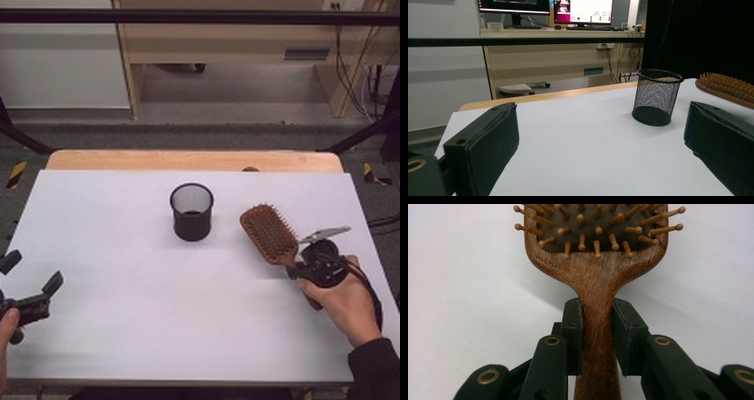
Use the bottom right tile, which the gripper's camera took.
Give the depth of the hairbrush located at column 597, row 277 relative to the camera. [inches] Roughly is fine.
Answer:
3 in
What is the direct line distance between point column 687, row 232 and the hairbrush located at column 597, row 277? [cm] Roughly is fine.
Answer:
12 cm
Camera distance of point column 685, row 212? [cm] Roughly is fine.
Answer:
17 cm
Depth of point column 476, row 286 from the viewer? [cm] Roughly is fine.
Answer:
15 cm
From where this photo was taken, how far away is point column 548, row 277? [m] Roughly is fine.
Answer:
0.15 m
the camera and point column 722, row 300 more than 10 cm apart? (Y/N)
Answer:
Y
